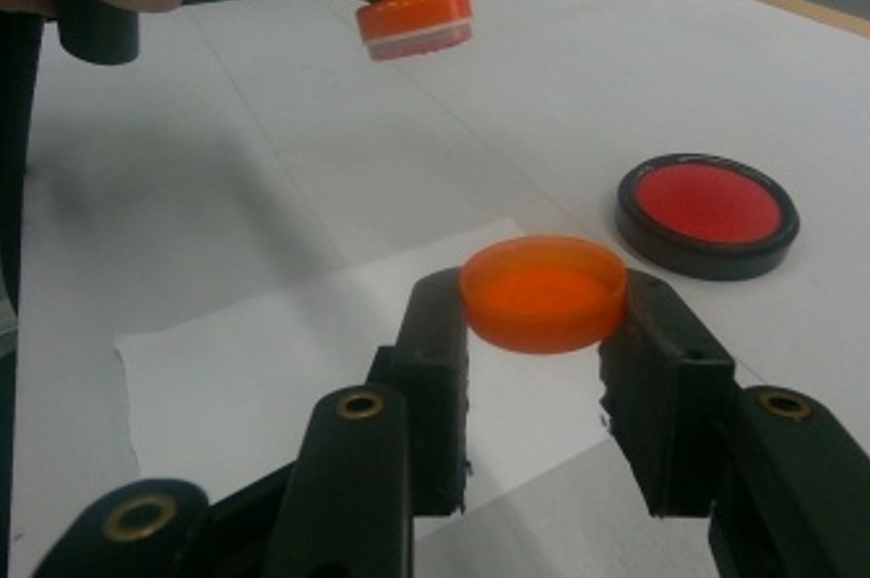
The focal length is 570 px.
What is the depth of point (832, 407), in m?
0.167
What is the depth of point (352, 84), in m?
0.327
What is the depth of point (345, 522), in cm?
5.2
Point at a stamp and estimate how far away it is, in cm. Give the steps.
Pixel: (418, 11)
Edge pixels: (358, 15), (470, 15)
Size in the image = 470 - 358 = 112 px
Physical size ≈ 2.4 cm
Distance = focal length × physical size / size in the image = 570 × 2.4 / 112 = 12.2 cm
